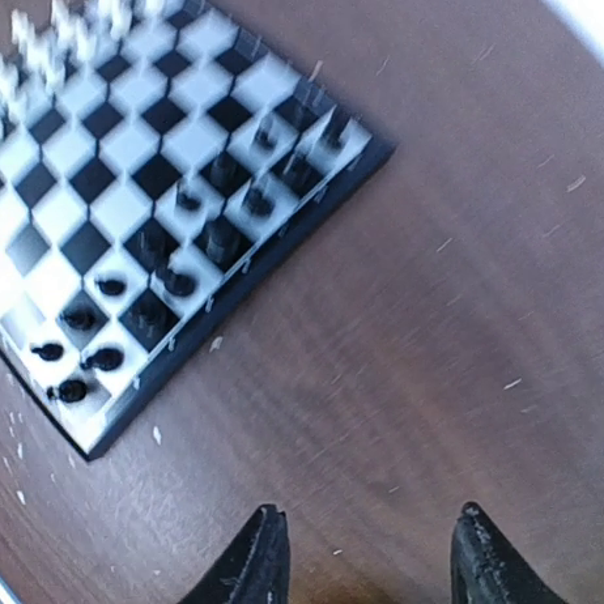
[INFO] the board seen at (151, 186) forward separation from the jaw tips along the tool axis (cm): 19
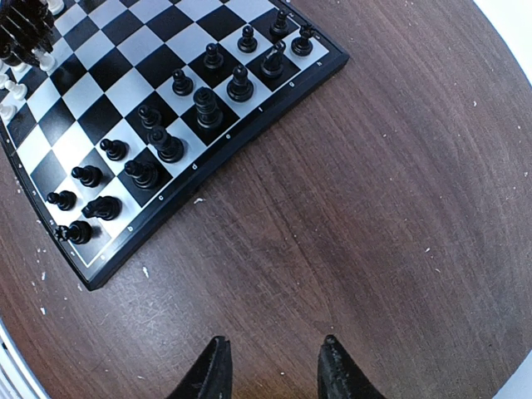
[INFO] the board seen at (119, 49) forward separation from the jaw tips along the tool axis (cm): 16
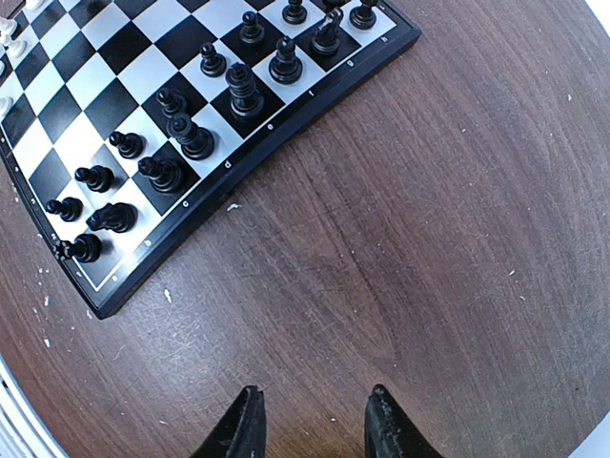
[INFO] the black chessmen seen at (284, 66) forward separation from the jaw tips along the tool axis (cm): 12
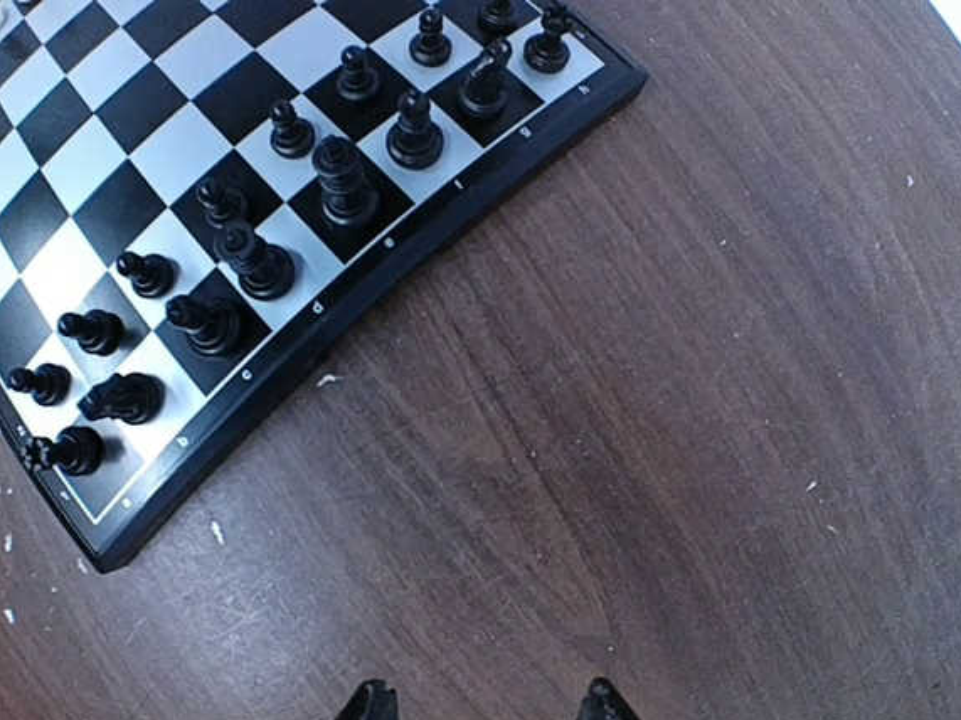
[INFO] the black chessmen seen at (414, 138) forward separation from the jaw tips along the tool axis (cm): 13
